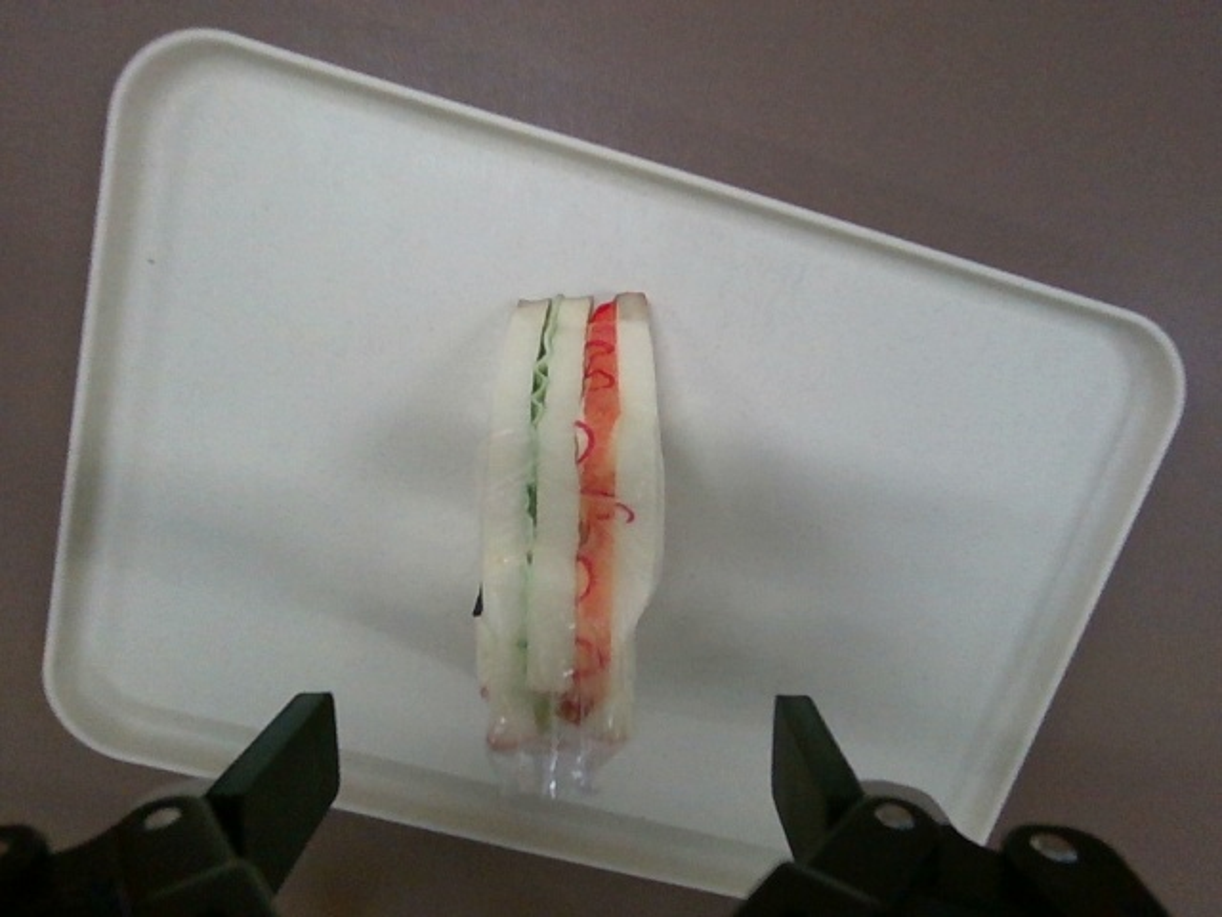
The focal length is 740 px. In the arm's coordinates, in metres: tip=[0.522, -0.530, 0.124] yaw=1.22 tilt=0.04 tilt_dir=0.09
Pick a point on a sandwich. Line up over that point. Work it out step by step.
Sandwich: pixel (566, 526)
Going straight down, the gripper lands at: (565, 661)
Offset right in the image ≈ 0.000 m
Offset up in the image ≈ 0.027 m
Image right, in the arm's axes = (cos(yaw), sin(yaw)) = (cos(1.22), sin(1.22)) = (0.344, 0.939)
Image up, in the arm's axes = (-sin(yaw), cos(yaw)) = (-0.939, 0.344)
Move = offset right × image right + offset up × image up = 0.000 × (0.344, 0.939) + 0.027 × (-0.939, 0.344) = (-0.025, 0.009) m
New position = tip + move = (0.522, -0.530) + (-0.025, 0.009) = (0.497, -0.521) m
Length of the move = √((-0.025)² + 0.009²) = 0.027 m
Lined up before the move (within 0.02 m)? 0.027 ≥ 0.02, so no
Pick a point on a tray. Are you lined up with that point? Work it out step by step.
Tray: pixel (915, 497)
Going straight down, the gripper lands at: (565, 661)
Offset right in the image ≈ 0.130 m
Offset up in the image ≈ 0.015 m
Image right, in the arm's axes = (cos(yaw), sin(yaw)) = (cos(1.22), sin(1.22)) = (0.344, 0.939)
Image up, in the arm's axes = (-sin(yaw), cos(yaw)) = (-0.939, 0.344)
Move = offset right × image right + offset up × image up = 0.130 × (0.344, 0.939) + 0.015 × (-0.939, 0.344) = (0.031, 0.127) m
New position = tip + move = (0.522, -0.530) + (0.031, 0.127) = (0.553, -0.403) m
Length of the move = √(0.031² + 0.127²) = 0.131 m
Lined up (within 0.02 m)? 0.131 ≥ 0.02, so no
